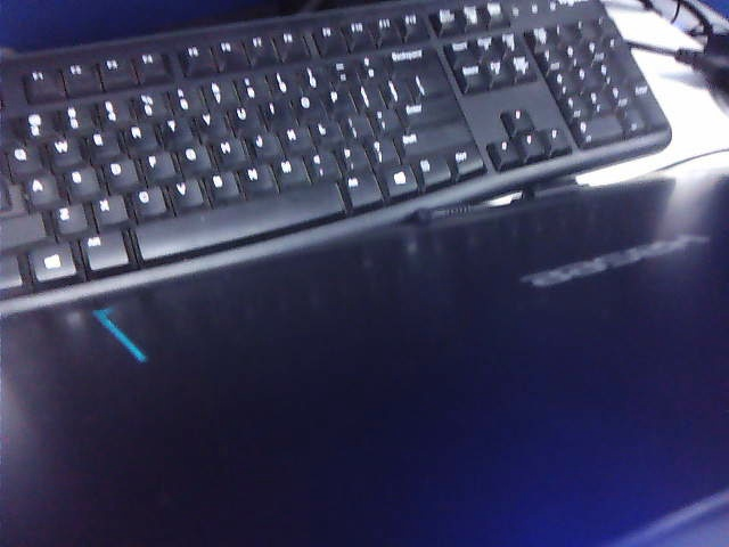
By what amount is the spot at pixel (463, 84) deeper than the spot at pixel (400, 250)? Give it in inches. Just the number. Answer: 2.2
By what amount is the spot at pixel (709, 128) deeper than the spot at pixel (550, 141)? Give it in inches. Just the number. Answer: 2.3
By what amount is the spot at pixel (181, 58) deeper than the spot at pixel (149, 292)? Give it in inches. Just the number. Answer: 1.9
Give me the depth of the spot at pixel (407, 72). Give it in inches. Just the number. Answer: 13.2
